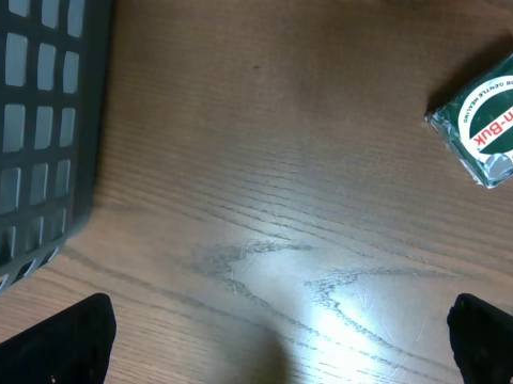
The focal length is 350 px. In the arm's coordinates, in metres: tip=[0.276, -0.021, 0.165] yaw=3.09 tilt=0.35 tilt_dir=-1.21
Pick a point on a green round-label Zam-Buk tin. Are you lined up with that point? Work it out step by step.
Green round-label Zam-Buk tin: at (507, 118)
Where the gripper would land: (310, 204)
Error right in the image ≈ 0.123 m
Error up in the image ≈ 0.063 m
Image right, in the arm's axes = (cos(yaw), sin(yaw)) = (cos(3.09), sin(3.09)) = (-0.999, 0.052)
Image up, in the arm's axes = (-sin(yaw), cos(yaw)) = (-0.052, -0.999)
Move = error right · image right + error up · image up = 0.123 · (-0.999, 0.052) + 0.063 · (-0.052, -0.999) = (-0.126, -0.057) m
Goal = tip + move = (0.276, -0.021) + (-0.126, -0.057) = (0.150, -0.078) m
Length of the move = √((-0.126)² + (-0.057)²) = 0.138 m
Lined up (within 0.02 m)? 0.138 ≥ 0.02, so no
